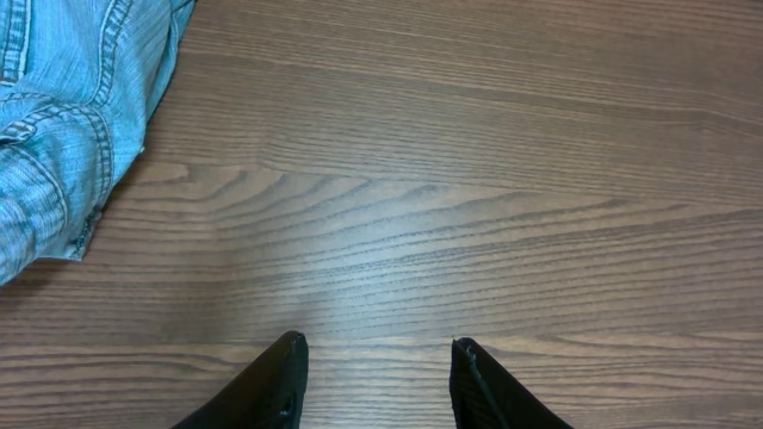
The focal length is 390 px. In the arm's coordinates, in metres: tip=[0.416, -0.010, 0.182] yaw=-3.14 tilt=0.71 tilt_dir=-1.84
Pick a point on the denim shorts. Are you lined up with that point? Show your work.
Denim shorts: pixel (88, 49)
Going straight down, the gripper lands at: (319, 318)
Error right in the picture: about -0.149 m
Error up in the picture: about 0.156 m
Picture right, in the arm's axes = (cos(yaw), sin(yaw)) = (cos(-3.14), sin(-3.14)) = (-1.000, -0.002)
Picture up, in the arm's axes = (-sin(yaw), cos(yaw)) = (0.002, -1.000)
Move = error right * picture right + error up * picture up = -0.149 * (-1.000, -0.002) + 0.156 * (0.002, -1.000) = (0.149, -0.156) m
New position = tip + move = (0.416, -0.010) + (0.149, -0.156) = (0.565, -0.166) m
Length of the move = sqrt(0.149^2 + (-0.156)^2) = 0.216 m
Lined up (within 0.02 m)? 0.216 >= 0.02, so no
